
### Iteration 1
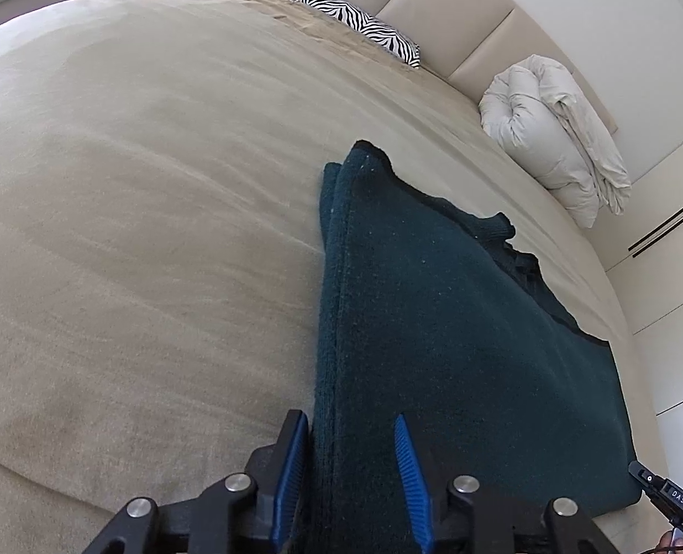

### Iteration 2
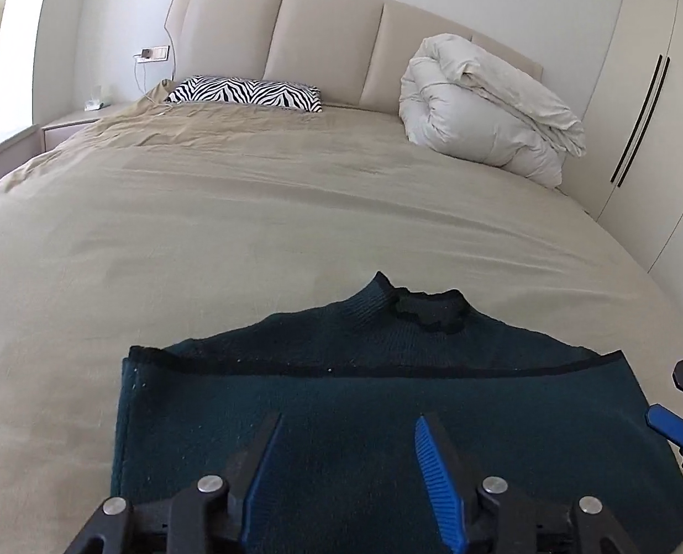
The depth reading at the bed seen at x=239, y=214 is 0.382 meters.
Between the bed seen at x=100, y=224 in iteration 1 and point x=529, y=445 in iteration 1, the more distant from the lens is point x=529, y=445 in iteration 1.
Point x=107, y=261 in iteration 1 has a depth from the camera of 0.099 meters.
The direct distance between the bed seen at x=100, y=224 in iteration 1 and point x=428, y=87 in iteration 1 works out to 1.137 meters.
